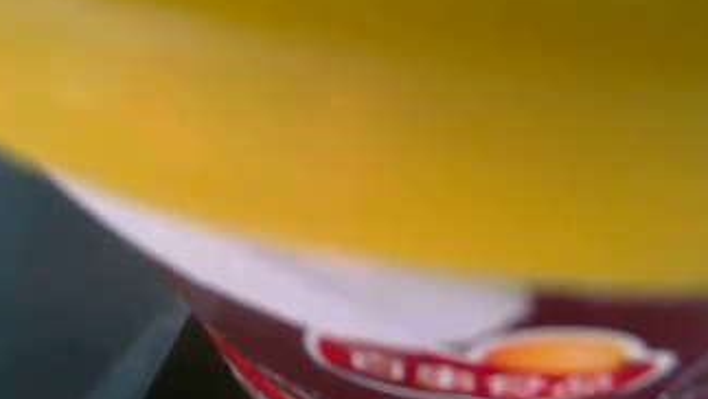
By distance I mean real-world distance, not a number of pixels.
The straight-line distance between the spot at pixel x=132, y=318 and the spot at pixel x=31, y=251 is 5.5 centimetres.
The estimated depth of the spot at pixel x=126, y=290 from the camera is 30.7 centimetres.
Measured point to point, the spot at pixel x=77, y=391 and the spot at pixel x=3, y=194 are 9.8 centimetres apart.
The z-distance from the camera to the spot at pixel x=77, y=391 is 28.9 centimetres.
